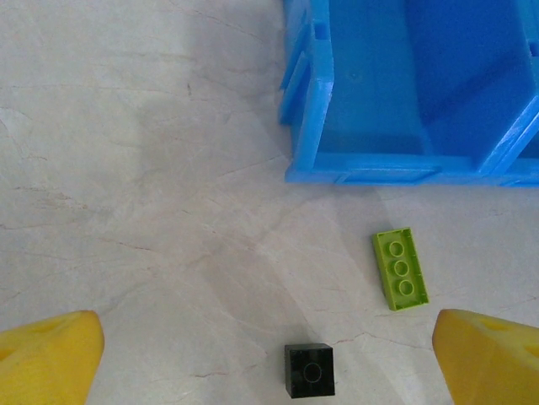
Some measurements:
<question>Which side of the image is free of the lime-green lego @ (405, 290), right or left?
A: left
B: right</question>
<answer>A</answer>
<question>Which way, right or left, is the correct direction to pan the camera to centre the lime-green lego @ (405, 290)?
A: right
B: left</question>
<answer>A</answer>
